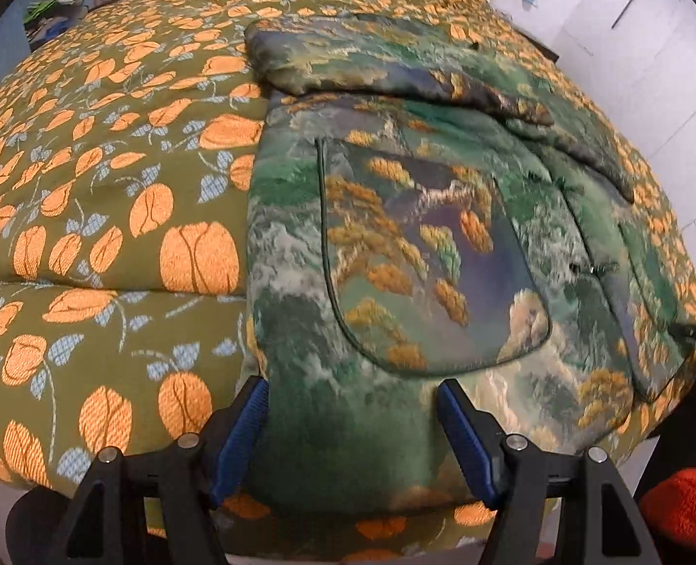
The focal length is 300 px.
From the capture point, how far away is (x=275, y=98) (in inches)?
8.26

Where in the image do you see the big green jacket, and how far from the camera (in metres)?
[407,266], 0.143 metres

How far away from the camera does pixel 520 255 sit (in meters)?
0.179

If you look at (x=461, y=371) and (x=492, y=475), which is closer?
(x=492, y=475)

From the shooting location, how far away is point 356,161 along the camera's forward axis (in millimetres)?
171

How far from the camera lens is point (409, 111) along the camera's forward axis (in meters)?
0.225

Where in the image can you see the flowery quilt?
(114, 207)

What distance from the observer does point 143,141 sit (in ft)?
0.580

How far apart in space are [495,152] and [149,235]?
275 mm

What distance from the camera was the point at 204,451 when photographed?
6.4 centimetres

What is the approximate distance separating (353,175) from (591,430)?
22.2cm

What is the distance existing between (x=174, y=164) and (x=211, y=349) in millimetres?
133

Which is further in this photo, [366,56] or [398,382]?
[366,56]

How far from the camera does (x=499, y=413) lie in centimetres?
11.8

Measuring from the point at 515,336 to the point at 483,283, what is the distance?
0.113 ft

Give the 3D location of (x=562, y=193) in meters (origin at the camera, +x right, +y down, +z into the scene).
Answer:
(0.211, -0.091, 0.230)

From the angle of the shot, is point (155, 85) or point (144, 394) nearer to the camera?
point (144, 394)

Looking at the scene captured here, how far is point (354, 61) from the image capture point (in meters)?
0.212

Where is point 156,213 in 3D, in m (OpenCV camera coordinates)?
(-0.118, -0.044, 0.154)
